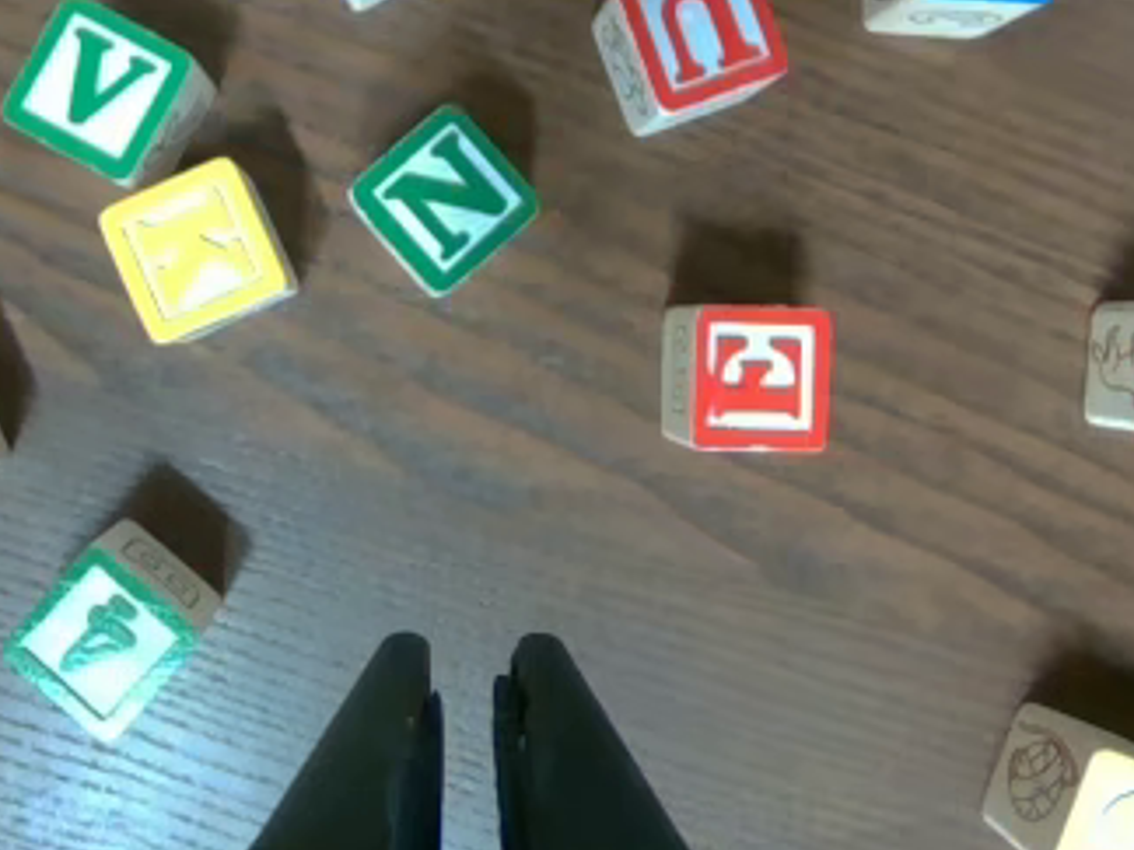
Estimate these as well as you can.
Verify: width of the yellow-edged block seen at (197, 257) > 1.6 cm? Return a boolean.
True
